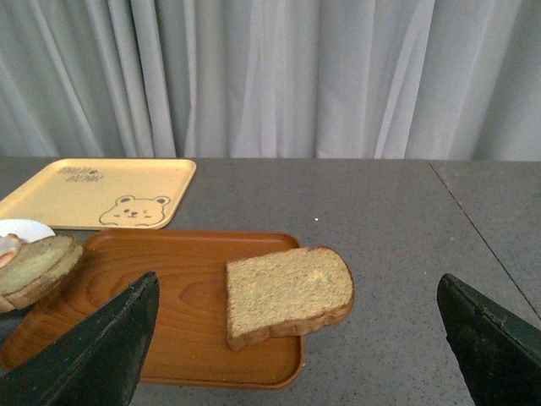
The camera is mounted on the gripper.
distance from fingertips to the brown wooden tray at pixel (178,288), in centimetres? Tell me briefly.
=> Something like 35.1cm.
